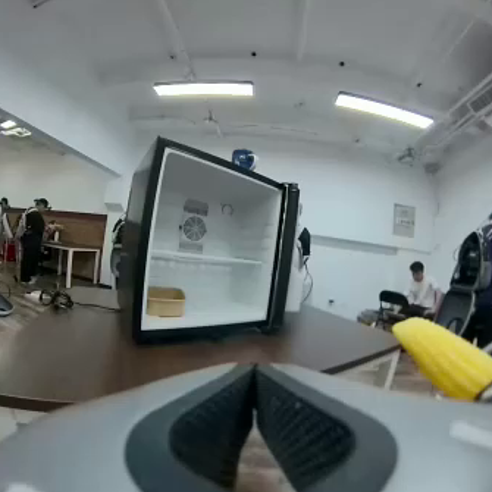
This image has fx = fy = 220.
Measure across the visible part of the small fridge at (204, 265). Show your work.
Actual size ≈ 48.2 cm
Opposite edges: (196, 336), (217, 158)
Size in pixels = sqrt((217 - 196)^2 + (336 - 158)^2) = 179 px
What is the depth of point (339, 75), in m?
2.288
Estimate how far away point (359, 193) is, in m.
3.659
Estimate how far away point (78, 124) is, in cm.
254.2
